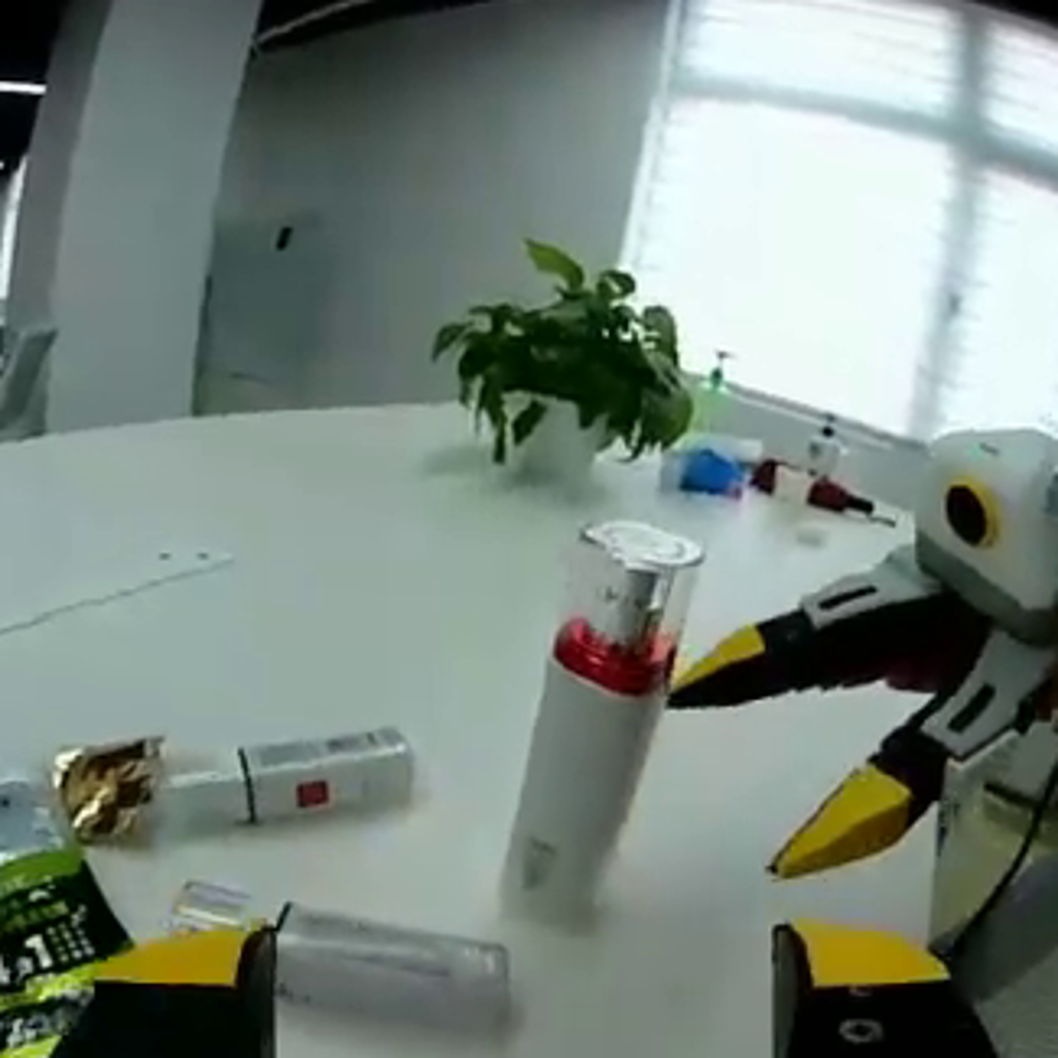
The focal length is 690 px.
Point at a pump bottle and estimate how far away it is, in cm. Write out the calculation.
Position in the image: (594, 717)
Edge pixels: (537, 706), (651, 734)
Apparent size = √((651 − 537)² + (734 − 706)²) = 117 px
Actual size ≈ 4.2 cm
Distance from the camera = focal length × actual size / apparent size = 690 × 4.2 / 117 = 24.8 cm
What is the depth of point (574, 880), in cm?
27.1
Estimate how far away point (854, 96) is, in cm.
175.2
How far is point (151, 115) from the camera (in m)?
2.02
